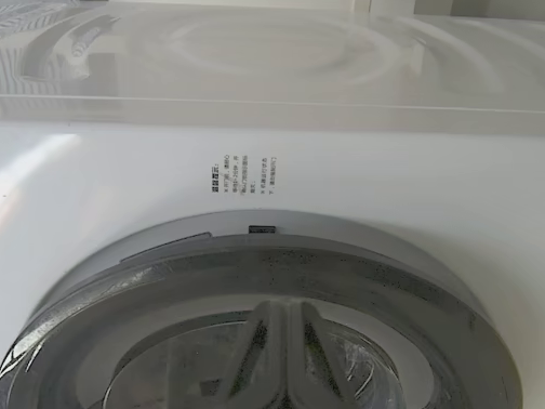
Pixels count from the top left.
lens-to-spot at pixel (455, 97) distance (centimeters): 41.1
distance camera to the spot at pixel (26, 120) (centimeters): 35.2
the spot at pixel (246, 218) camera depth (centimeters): 37.8
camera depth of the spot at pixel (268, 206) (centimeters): 38.1
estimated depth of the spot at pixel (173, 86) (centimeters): 41.2
